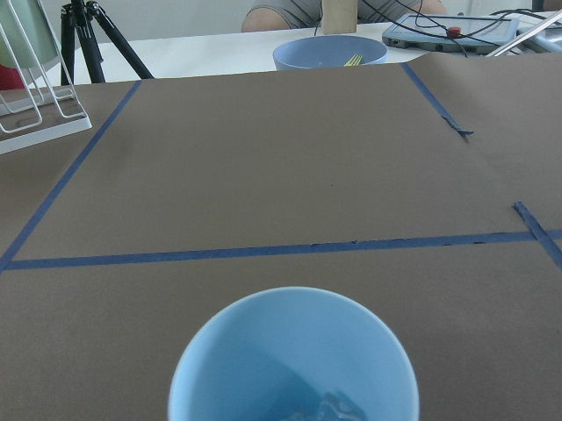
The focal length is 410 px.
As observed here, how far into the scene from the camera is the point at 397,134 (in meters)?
0.436

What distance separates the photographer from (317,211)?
0.339m

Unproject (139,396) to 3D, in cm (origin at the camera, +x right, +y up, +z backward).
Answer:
(-7.7, -9.9, -22.0)

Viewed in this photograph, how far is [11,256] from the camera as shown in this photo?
1.042 ft

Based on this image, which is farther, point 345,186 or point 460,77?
point 460,77

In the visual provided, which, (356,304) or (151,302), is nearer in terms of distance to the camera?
(356,304)

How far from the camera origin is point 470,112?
0.467 meters

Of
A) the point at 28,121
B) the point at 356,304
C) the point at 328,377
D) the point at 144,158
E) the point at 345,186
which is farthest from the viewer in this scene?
the point at 28,121

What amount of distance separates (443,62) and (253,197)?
41.4 centimetres

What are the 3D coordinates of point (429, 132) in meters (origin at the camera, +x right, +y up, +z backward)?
(0.158, 0.085, -0.435)

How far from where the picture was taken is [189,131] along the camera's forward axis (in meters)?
0.476

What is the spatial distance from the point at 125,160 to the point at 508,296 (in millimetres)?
368

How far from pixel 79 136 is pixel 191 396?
43.2 centimetres

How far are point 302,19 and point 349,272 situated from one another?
1253 millimetres

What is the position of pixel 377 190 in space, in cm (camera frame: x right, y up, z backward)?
(8.4, 1.9, -35.7)

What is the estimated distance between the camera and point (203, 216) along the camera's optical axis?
344mm

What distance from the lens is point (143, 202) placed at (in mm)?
366

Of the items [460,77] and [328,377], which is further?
[460,77]

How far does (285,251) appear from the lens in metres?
0.303

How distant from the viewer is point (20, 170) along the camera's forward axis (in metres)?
0.427

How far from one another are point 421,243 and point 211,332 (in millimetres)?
202

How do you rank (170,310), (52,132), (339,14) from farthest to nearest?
(339,14) → (52,132) → (170,310)

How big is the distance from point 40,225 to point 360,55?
2.047ft
